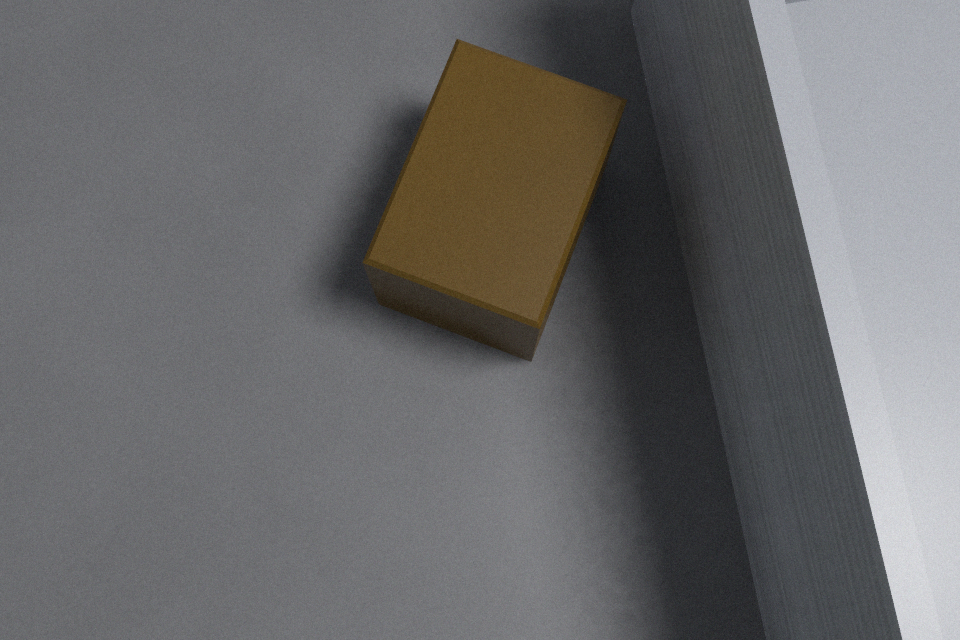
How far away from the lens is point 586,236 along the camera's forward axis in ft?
0.77

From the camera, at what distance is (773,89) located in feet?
0.53

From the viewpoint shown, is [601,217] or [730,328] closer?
[730,328]

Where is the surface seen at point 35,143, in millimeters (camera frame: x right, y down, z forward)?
(-94, -37, 238)

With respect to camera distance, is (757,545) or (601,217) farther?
(601,217)

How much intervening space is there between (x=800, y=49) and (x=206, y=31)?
12.7cm

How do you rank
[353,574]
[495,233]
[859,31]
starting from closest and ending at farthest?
[495,233], [353,574], [859,31]

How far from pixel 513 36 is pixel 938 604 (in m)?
0.14

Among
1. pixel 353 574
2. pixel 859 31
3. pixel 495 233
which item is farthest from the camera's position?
pixel 859 31

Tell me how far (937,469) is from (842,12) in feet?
0.32

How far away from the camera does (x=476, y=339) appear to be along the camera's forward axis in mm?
227

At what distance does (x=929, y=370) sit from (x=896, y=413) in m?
0.01

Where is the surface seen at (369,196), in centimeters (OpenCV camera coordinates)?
(-2.3, -2.6, 23.6)

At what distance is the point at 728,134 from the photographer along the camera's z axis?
185 mm

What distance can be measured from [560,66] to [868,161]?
67 millimetres

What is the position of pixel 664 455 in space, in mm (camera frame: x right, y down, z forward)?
(37, 27, 225)

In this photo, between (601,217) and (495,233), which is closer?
(495,233)

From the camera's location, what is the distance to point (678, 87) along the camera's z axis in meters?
0.21

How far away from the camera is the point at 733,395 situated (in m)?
0.21

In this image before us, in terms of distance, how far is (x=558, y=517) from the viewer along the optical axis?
22.2 centimetres

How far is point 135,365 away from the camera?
228 mm

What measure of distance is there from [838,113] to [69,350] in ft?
0.54

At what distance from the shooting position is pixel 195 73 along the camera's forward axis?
24.2 cm
